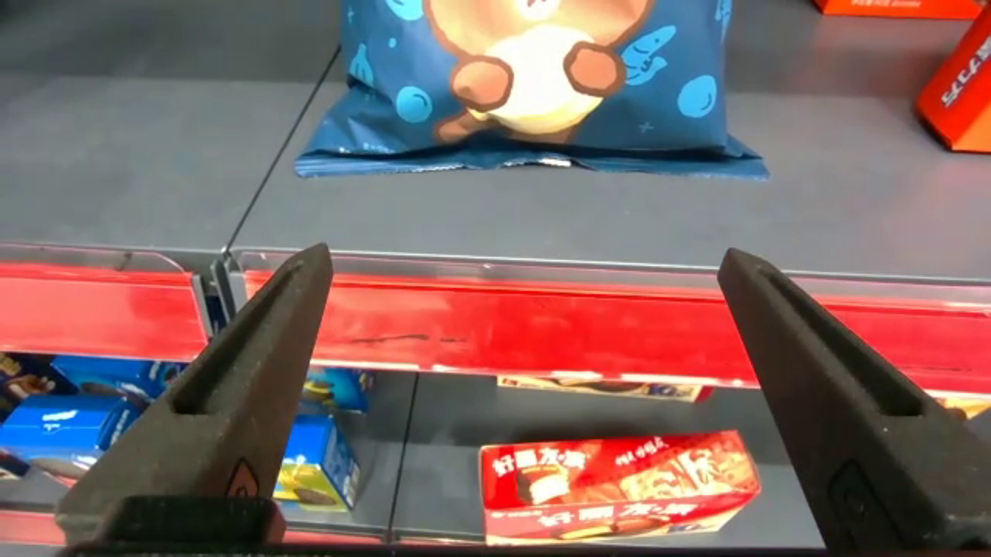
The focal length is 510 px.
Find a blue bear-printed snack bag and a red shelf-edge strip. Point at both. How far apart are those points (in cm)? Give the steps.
Blue bear-printed snack bag: pixel (497, 82), depth ≈ 19.9 cm
Red shelf-edge strip: pixel (78, 310), depth ≈ 21.1 cm
Gap in the image plane ≈ 19.8 cm
Depth gap = 21.1 - 19.9 = 1.2 cm
Distance = √(gap in the image plane² + depth gap²) = √(19.8² + 1.2²) = 19.8 cm
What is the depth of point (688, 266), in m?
0.194
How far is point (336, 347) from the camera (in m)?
0.211
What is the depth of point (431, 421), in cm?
55.0
